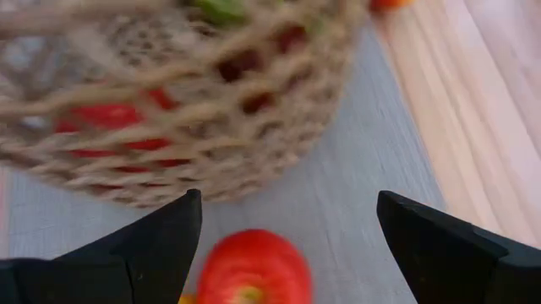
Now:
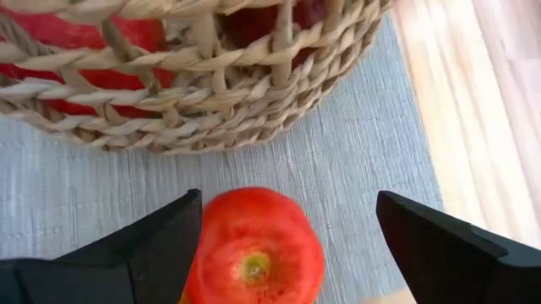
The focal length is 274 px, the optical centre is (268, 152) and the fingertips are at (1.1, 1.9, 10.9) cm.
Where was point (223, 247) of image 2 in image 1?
[224, 283]
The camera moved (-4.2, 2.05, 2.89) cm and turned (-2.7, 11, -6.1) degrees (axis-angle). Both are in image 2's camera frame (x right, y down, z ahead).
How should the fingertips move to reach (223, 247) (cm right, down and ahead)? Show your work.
In image 1: (224, 283)
Lens distortion: small
Corrected for the turn = (224, 283) rotated by (2.7, -11, 6.1) degrees = (155, 266)
Parallax in x = 155 - 223 = -68 px
Pixels from centre = 155 - 268 = -113 px
Depth = (focal length * move right - pixels from centre * move ahead) / parallax = (274 * (-4.2) - (-113) * 2.89) / (-68) = (-1150.8 - (-326.57)) / (-68) = -824.23 / (-68) = 12.1 cm
Right of the camera = (x - centre x) * depth / focal length = (223 - 268) * 12.1 / 274 = -2.0 cm
Down from the camera = (y - centre y) * depth / focal length = (247 - 152) * 12.1 / 274 = 4.2 cm
Offset = (right, down, depth) - fingertips = (-2.0, 4.2, 12.1) - (1.1, 1.9, 10.9) = (-3.1, 2.3, 1.2) cm
Would the fingertips close on that exact spot? no
